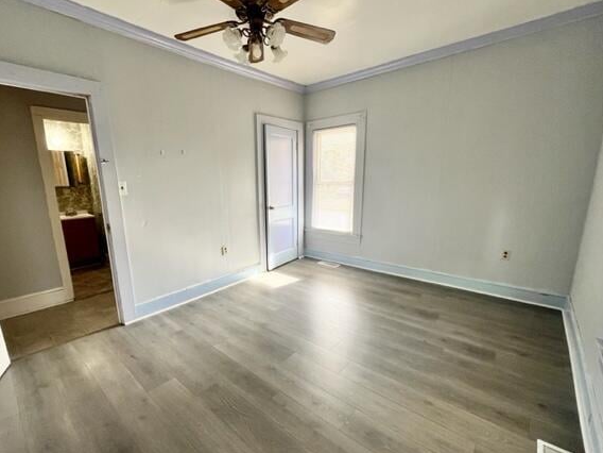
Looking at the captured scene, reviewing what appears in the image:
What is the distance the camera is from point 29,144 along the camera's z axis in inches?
105

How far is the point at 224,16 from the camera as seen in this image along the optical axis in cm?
228

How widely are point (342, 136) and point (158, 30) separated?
2.56 meters

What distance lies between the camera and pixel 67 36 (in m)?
2.05

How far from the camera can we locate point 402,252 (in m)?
3.68

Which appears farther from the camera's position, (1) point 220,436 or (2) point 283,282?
(2) point 283,282

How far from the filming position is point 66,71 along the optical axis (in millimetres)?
2055

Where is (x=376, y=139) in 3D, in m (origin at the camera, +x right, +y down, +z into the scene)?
(0.99, -1.15, 3.70)

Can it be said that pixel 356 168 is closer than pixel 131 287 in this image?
No

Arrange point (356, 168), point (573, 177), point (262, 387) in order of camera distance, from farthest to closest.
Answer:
1. point (356, 168)
2. point (573, 177)
3. point (262, 387)

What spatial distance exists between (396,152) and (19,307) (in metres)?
4.64

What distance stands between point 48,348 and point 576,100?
16.5ft

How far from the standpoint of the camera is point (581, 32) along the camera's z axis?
8.13 ft

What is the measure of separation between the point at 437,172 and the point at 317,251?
211 cm

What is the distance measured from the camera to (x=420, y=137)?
11.1ft

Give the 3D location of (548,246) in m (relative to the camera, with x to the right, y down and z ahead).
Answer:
(2.41, 0.20, 2.78)

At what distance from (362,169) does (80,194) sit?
4.62 metres

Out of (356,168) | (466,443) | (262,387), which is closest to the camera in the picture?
(466,443)

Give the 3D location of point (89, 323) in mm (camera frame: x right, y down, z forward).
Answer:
(-2098, 962, 2525)

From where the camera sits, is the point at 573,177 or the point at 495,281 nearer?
the point at 573,177

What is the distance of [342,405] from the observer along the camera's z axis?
5.34ft

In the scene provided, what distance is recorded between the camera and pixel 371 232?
3.93m

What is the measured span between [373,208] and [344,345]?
7.03ft
